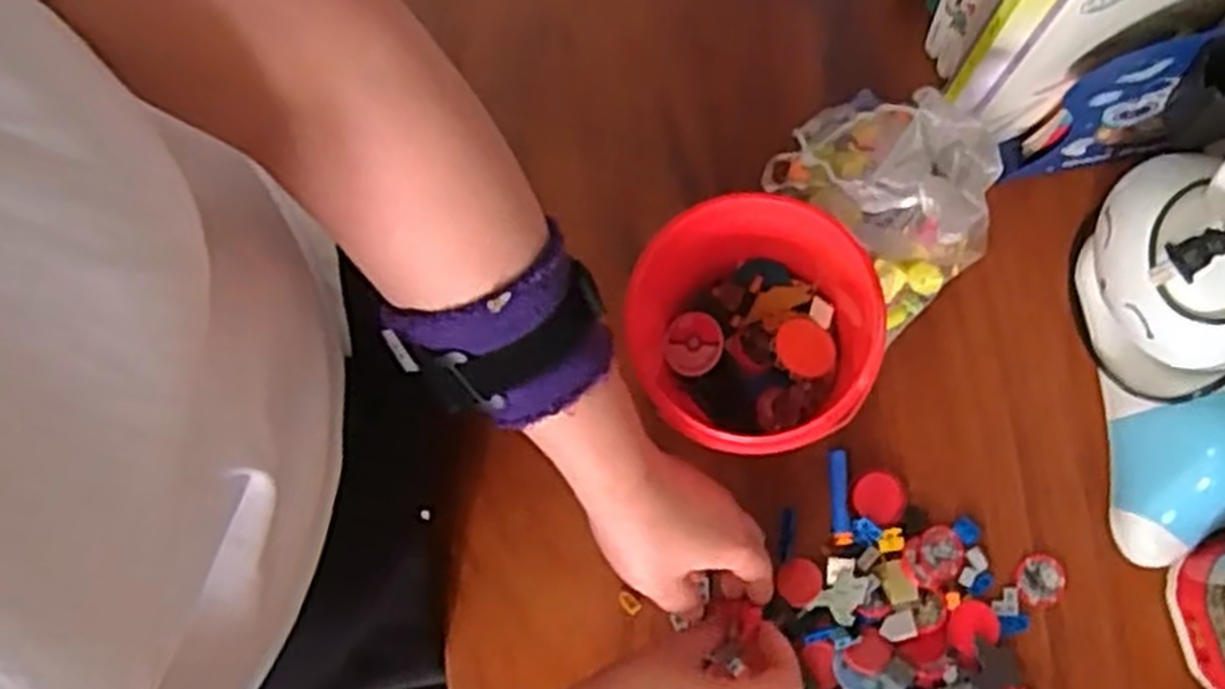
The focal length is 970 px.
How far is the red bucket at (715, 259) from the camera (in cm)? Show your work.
Opposite edges: (754, 193), (754, 459)
Real span ≈ 15.7 cm
Apparent span = 459 − 193 = 266 px
Depth = focal length × real span / apparent span = 970 × 15.7 / 266 = 57.3 cm
